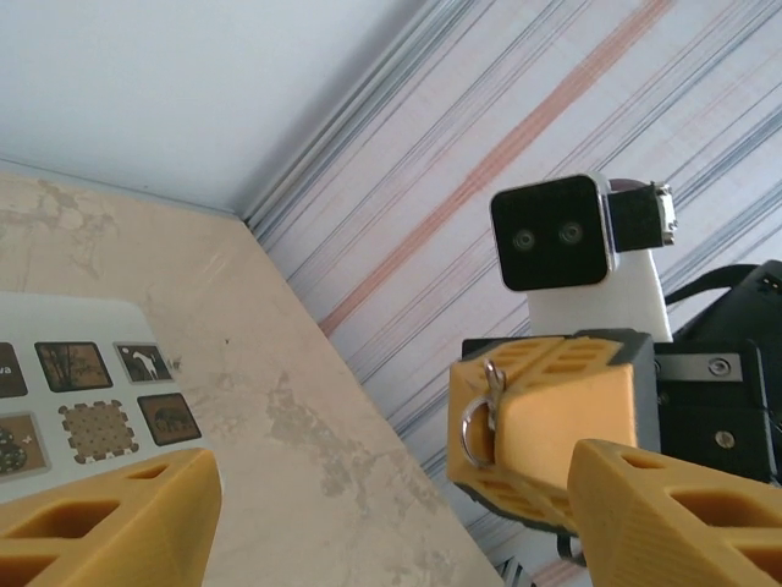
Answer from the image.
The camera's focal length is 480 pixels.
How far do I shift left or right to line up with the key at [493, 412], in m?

It comes to 0.024 m right.

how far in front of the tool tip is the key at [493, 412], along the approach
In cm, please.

About 1.8 cm.

